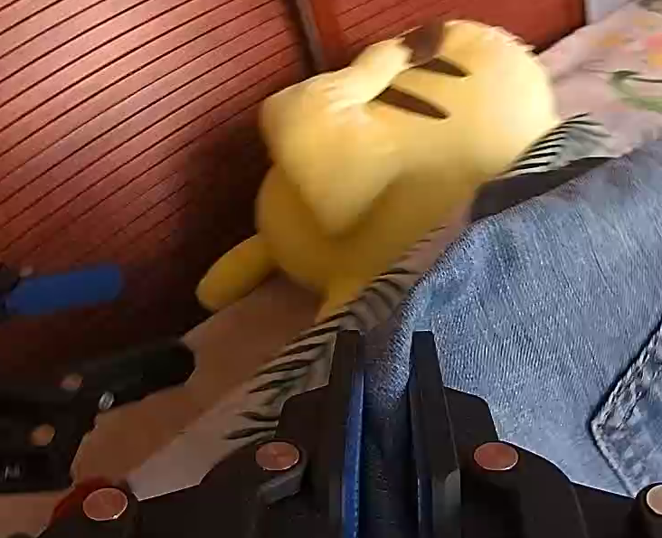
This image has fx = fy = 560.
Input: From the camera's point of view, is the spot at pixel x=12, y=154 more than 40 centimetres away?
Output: yes
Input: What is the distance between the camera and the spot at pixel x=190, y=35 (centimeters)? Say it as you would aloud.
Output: sixty-two centimetres
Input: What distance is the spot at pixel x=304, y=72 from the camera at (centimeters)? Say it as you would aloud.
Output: seventy-four centimetres
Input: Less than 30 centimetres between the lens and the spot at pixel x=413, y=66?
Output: no
